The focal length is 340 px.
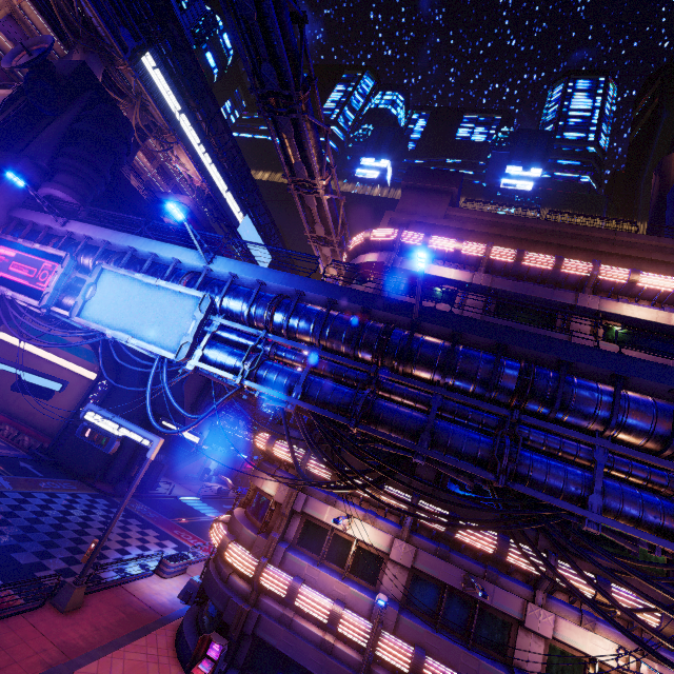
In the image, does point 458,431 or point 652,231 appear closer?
point 458,431

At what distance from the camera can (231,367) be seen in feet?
47.4

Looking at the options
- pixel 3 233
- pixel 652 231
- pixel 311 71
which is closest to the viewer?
pixel 311 71

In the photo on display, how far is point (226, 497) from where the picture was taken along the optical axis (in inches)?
1874

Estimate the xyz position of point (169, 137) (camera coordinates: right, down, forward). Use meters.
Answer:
(-22.91, -27.22, 45.97)

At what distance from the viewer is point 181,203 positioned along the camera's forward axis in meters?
52.5

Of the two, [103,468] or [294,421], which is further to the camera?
[103,468]

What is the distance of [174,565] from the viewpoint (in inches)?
779

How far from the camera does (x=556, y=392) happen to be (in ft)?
35.4

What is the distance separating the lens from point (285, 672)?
1327 cm

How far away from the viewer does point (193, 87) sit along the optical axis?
150ft

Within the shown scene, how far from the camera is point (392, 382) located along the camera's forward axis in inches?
537

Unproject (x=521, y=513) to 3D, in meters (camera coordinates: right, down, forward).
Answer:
(5.68, 5.42, 10.35)

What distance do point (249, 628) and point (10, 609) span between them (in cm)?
895

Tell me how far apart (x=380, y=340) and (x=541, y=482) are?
6870 mm

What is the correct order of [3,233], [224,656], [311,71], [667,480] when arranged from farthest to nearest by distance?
1. [3,233]
2. [311,71]
3. [224,656]
4. [667,480]

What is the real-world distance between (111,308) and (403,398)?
45.8 feet

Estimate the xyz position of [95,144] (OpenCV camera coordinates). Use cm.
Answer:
(-1633, -1298, 2277)

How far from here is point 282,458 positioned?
16062 mm

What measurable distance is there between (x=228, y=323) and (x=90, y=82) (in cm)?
2424

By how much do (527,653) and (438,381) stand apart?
33.3 ft

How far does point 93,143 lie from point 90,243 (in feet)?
26.8

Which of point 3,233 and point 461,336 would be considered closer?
point 461,336
